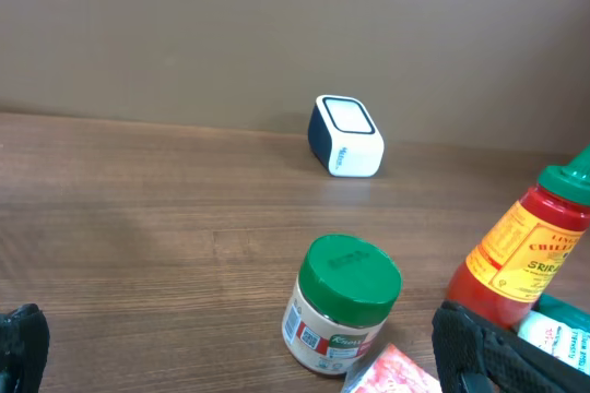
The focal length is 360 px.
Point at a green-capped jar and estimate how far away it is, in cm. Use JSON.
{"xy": [349, 280], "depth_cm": 23.1}
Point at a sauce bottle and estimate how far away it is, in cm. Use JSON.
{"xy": [502, 278], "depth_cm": 29.5}
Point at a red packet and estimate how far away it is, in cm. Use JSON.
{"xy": [394, 376], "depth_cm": 23.9}
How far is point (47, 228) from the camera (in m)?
0.342
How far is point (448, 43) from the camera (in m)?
0.616
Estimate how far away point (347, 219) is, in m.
0.444
